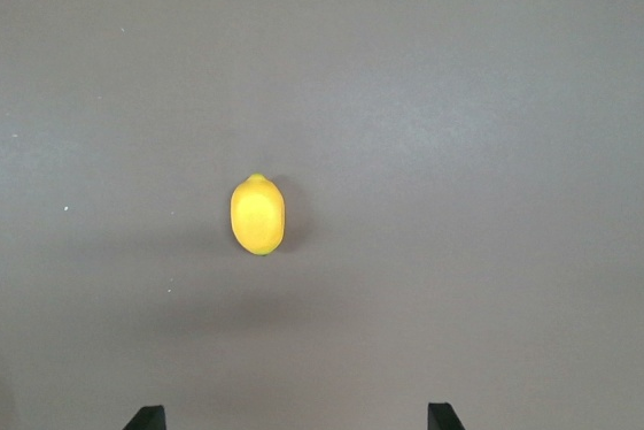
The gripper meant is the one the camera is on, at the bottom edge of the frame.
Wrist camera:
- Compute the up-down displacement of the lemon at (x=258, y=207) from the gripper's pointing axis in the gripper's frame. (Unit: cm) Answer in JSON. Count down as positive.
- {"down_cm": -7}
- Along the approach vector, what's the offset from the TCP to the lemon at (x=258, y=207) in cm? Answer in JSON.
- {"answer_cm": 33}
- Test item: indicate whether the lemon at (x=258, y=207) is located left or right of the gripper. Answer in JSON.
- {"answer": "left"}
